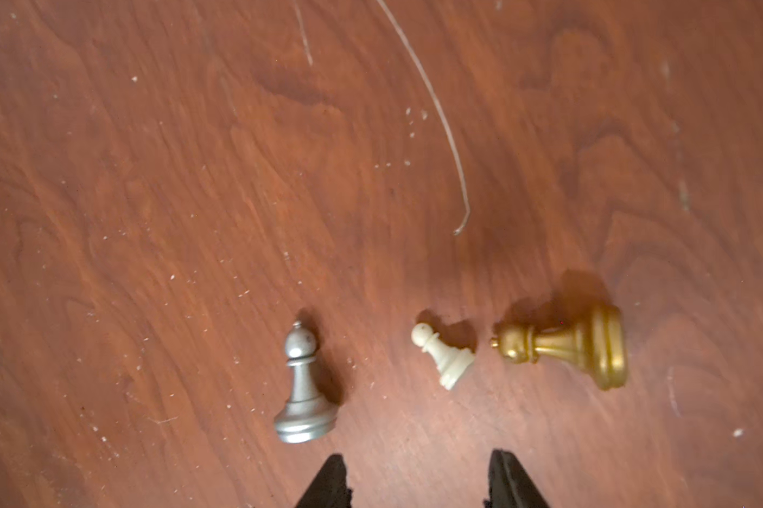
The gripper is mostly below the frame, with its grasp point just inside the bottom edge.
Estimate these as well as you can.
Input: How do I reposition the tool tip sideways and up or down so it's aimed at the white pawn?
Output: 9 millimeters to the right, then 5 millimeters up.
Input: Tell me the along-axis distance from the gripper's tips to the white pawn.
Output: About 38 millimeters.
